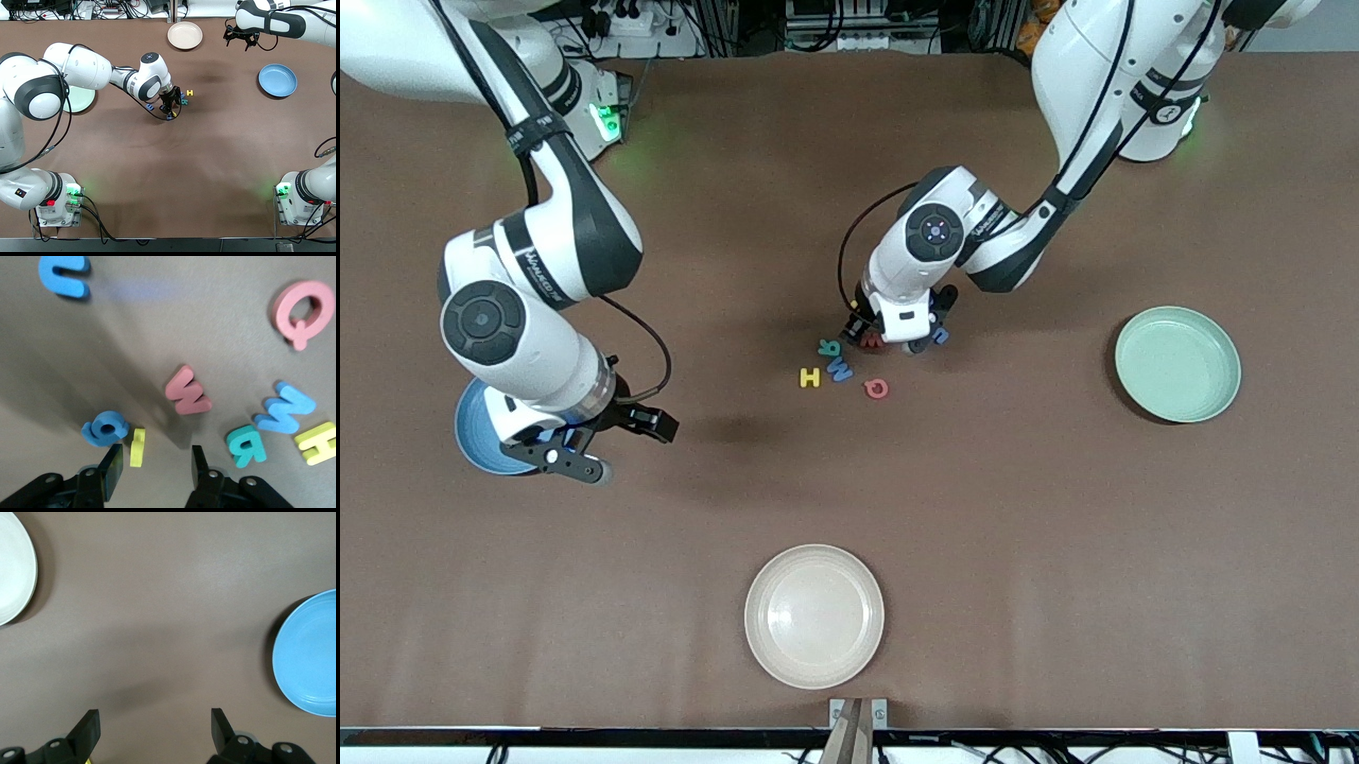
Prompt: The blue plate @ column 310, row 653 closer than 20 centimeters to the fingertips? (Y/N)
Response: N

